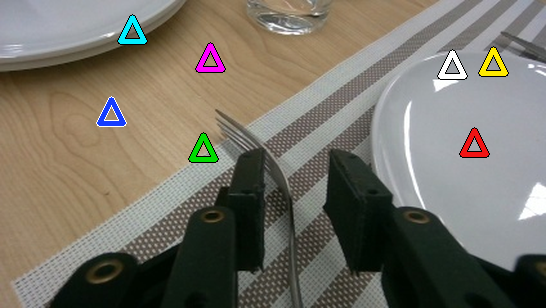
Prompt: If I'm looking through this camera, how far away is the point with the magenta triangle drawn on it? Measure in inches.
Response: ~7 inches

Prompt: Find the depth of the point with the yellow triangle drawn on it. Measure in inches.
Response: ~7 inches

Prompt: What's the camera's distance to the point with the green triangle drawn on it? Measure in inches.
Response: ~6 inches

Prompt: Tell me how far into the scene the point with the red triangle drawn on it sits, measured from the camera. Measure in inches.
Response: ~6 inches

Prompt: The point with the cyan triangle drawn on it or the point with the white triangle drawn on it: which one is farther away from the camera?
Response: the point with the white triangle drawn on it

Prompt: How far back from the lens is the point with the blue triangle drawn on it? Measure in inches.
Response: ~6 inches

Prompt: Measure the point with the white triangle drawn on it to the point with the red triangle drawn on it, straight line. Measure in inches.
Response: ~2 inches

